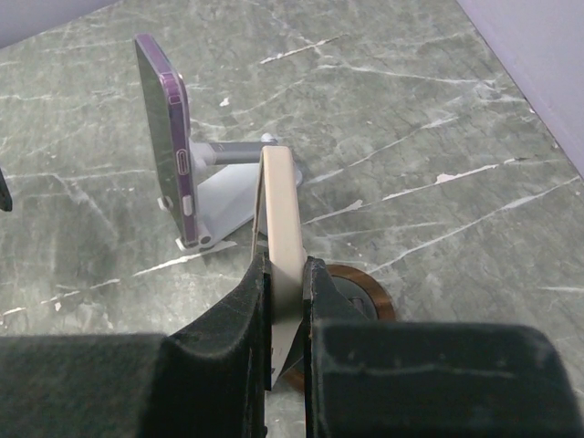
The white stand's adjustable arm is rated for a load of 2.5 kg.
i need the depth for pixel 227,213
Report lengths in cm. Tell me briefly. Its depth is about 35.4 centimeters.
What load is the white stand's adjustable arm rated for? 2.5 kg
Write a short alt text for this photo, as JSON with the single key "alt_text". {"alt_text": "A black gripper holds a slim beige object above a grey marbled surface, near a purple phone on a white stand."}
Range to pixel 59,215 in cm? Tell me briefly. Its depth is about 42.9 centimeters.
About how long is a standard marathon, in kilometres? About 42 km
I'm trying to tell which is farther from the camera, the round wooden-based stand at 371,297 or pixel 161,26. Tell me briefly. Pixel 161,26, by depth.
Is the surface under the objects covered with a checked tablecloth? No, it's grey with pale veins.
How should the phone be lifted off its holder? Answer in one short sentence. Grip it gently by its edges while keeping the holder steady.
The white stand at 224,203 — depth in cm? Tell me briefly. It's roughly 36.2 centimeters from the lens.
